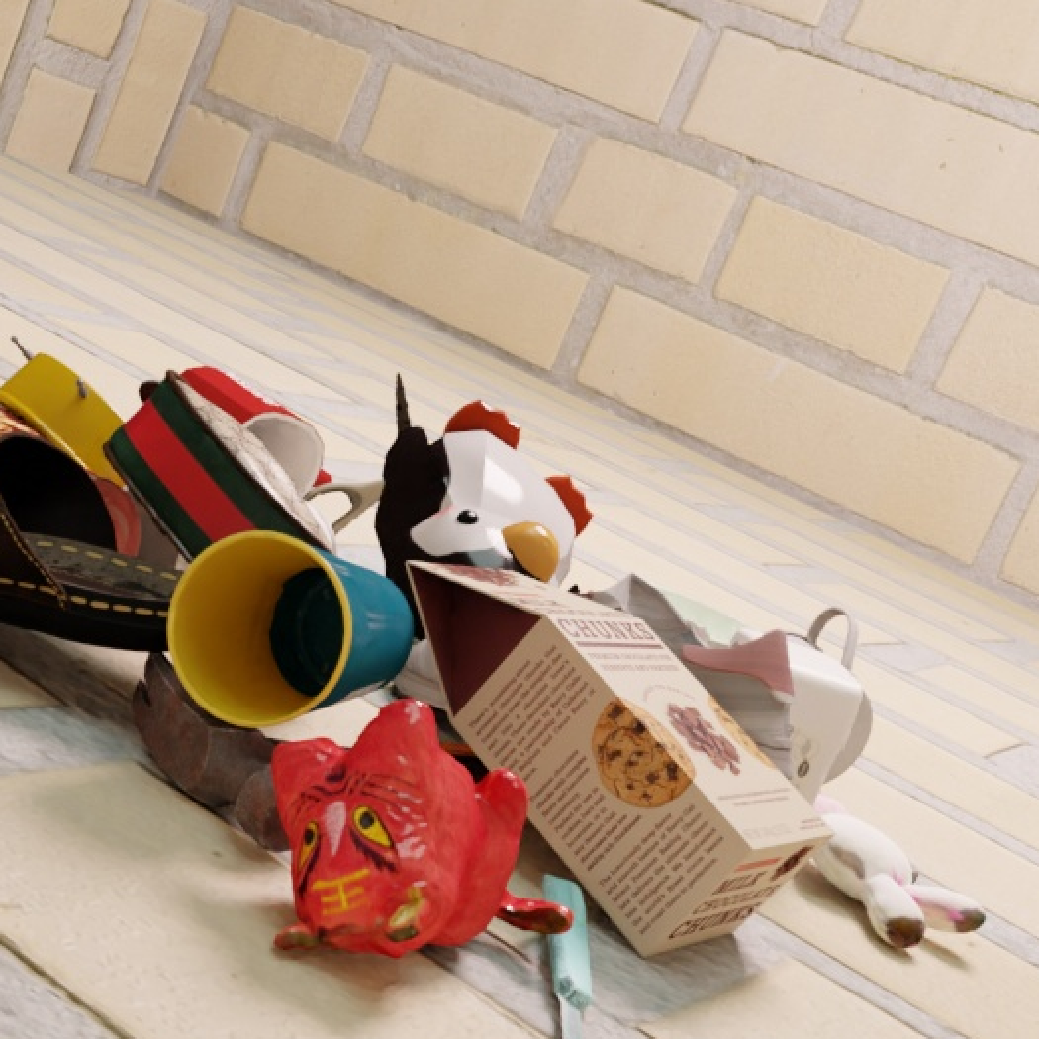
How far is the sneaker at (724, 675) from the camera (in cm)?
94.3
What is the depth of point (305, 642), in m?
0.734
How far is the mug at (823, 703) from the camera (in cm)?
114.7
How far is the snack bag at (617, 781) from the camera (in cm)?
83.2
